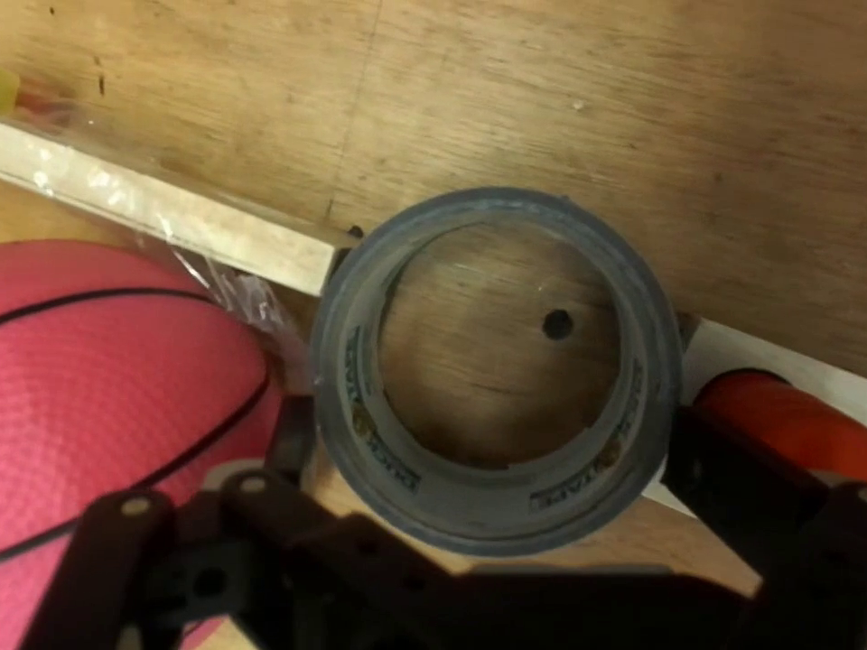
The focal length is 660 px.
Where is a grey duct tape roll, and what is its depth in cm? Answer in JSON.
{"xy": [484, 515], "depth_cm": 17.7}
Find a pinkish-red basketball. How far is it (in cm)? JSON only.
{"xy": [13, 389], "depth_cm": 13.0}
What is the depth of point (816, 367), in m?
0.174
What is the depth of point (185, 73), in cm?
21.7
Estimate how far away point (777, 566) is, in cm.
8.9
